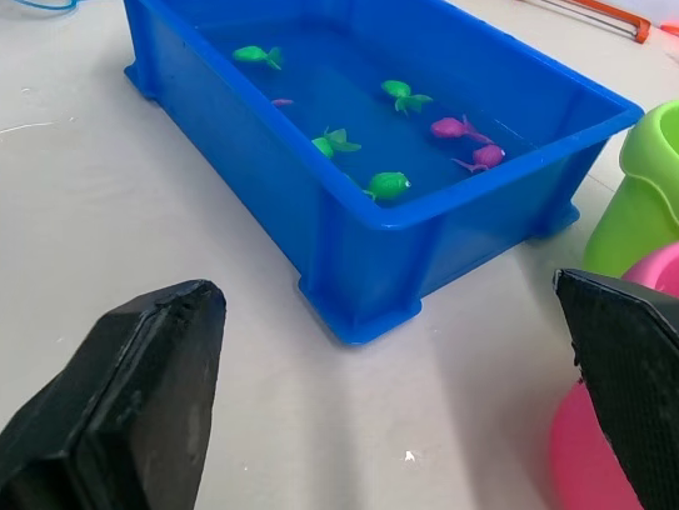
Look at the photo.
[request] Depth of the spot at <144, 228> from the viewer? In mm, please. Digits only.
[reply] 272
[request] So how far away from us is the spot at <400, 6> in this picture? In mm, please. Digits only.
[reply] 358
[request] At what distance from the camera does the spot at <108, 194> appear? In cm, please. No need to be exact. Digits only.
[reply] 29
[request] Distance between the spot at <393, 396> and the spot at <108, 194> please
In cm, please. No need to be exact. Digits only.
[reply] 20
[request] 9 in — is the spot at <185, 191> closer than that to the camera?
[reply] No.
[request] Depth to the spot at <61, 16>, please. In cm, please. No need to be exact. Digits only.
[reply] 42
